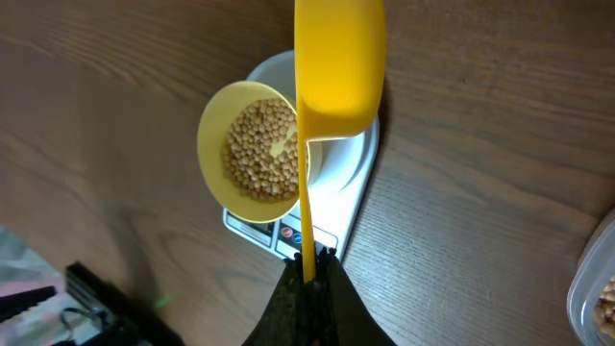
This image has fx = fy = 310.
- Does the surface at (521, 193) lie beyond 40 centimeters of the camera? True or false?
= false
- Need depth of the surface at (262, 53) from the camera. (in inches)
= 13.2
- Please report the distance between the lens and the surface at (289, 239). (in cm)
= 33.9
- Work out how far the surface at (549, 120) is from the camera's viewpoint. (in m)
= 0.230
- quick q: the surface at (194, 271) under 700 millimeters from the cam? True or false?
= true
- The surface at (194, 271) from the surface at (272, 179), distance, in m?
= 0.243
